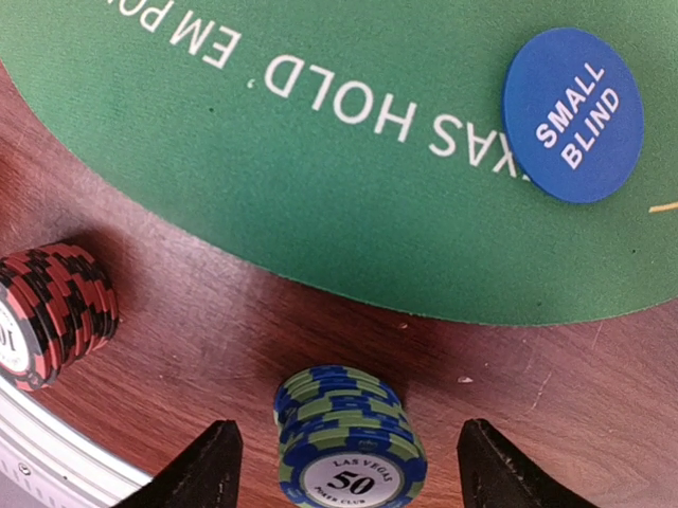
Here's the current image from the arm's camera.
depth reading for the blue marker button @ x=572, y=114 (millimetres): 76
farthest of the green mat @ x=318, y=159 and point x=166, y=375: point x=166, y=375
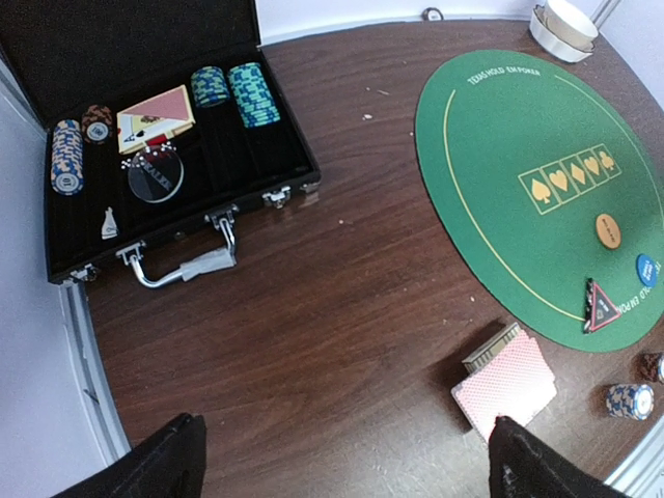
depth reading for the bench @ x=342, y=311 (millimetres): 317
